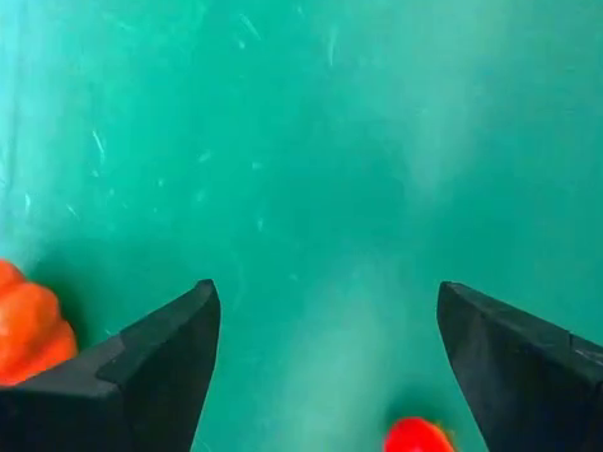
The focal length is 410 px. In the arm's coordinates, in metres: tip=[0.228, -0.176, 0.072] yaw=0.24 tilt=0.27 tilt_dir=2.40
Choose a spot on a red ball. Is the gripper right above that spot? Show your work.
Red ball: at (410, 432)
Where the gripper would land: (343, 246)
Error right in the picture ≈ 0.029 m
Error up in the picture ≈ -0.077 m
Picture right, in the arm's axes = (cos(yaw), sin(yaw)) = (cos(0.24), sin(0.24)) = (0.971, 0.238)
Picture up, in the arm's axes = (-sin(yaw), cos(yaw)) = (-0.238, 0.971)
Move = error right × picture right + error up × picture up = 0.029 × (0.971, 0.238) + (-0.077) × (-0.238, 0.971) = (0.046, -0.068) m
Goal = tip + move = (0.228, -0.176) + (0.046, -0.068) = (0.274, -0.244) m
Distance to move = √(0.046² + (-0.068)²) = 0.082 m
Lined up (within 0.02 m)? 0.082 ≥ 0.02, so no
